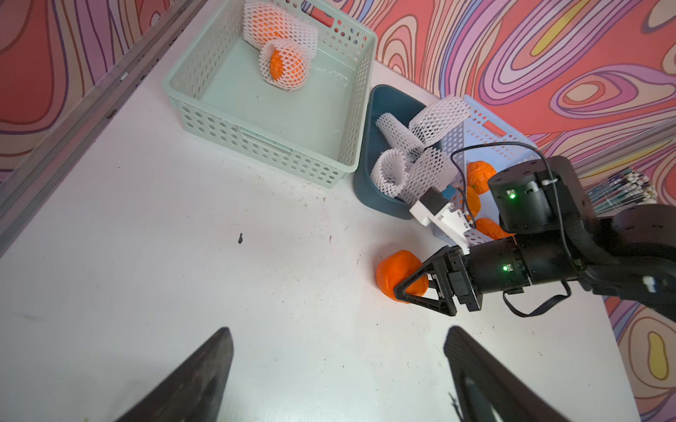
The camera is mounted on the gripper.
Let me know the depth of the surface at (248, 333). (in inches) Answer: 11.2
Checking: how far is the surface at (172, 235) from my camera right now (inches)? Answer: 11.4
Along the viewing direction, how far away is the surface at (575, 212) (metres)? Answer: 0.218
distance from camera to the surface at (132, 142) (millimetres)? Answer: 307
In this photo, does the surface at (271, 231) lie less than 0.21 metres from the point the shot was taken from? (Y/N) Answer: N.
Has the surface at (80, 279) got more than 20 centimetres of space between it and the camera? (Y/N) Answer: Y.
